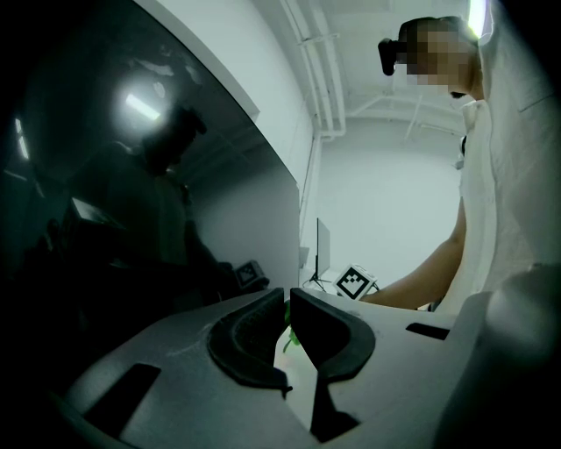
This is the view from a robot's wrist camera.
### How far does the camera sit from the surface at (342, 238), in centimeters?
Its depth is about 159 cm.

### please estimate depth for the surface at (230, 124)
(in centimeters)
About 14 cm from the camera.

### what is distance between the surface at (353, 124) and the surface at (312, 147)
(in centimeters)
That's roughly 106 cm.

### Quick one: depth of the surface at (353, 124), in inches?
Maybe 74 in.

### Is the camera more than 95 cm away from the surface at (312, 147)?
Yes

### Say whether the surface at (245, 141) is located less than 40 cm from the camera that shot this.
Yes

